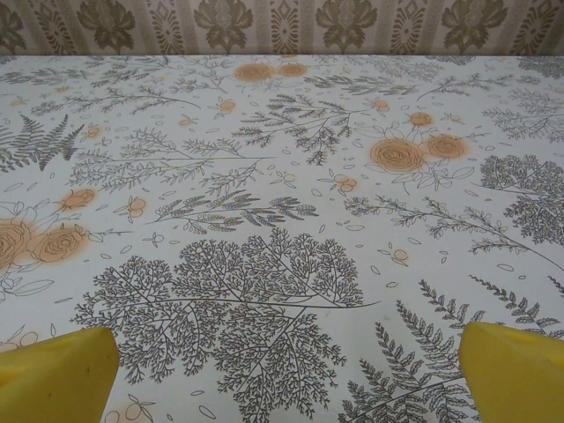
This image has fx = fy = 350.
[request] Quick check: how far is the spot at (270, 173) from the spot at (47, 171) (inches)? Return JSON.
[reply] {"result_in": 6.8}
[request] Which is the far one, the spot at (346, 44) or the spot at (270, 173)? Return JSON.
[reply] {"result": "spot at (346, 44)"}
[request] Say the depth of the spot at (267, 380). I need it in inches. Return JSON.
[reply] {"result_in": 6.3}
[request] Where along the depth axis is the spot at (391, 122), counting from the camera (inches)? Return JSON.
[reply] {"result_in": 11.5}
